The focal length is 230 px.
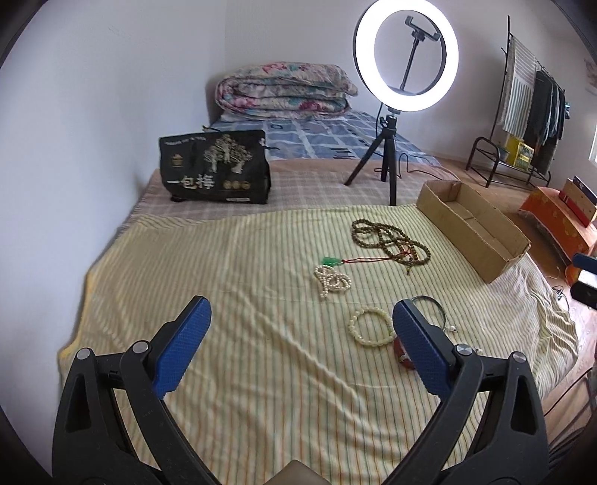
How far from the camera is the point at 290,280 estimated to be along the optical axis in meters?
0.318

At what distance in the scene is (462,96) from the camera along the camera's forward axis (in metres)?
1.417

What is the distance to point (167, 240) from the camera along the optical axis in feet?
1.179

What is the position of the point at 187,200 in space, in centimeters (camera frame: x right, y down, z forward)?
(-24.7, -7.6, 46.2)

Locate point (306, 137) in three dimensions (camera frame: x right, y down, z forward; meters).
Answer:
(0.031, -0.395, 0.874)

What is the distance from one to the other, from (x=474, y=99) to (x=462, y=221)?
7.050ft

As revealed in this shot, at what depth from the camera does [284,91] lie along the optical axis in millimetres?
1014

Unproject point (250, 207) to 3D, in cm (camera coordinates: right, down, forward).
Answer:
(-9.6, -5.4, 45.0)

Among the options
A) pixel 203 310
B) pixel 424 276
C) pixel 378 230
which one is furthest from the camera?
pixel 378 230

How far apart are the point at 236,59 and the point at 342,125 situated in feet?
2.954

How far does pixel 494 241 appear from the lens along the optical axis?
39.1cm

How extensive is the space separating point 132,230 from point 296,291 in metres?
0.330

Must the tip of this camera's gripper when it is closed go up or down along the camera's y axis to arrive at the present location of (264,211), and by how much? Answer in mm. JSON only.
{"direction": "up", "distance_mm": 81}

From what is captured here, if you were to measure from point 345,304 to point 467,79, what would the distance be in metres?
2.326

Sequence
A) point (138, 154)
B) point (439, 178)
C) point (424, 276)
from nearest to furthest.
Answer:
point (424, 276), point (138, 154), point (439, 178)

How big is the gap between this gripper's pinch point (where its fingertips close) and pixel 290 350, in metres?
0.147

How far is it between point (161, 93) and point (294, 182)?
496mm

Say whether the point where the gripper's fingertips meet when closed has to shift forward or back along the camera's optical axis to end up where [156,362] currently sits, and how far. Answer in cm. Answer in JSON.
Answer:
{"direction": "back", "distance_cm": 7.1}

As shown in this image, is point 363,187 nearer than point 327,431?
No

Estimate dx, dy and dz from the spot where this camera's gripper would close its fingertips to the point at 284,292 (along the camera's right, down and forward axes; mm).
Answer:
(-20, 42, 171)

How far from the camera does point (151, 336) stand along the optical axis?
22.8 cm

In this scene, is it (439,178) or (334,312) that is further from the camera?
(439,178)

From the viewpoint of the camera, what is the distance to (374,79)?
32.7 cm

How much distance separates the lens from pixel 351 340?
0.829ft

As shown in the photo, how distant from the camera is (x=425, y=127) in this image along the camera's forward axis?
165.8 centimetres

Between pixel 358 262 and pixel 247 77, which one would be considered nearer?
pixel 358 262

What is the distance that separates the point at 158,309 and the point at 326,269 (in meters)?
0.249
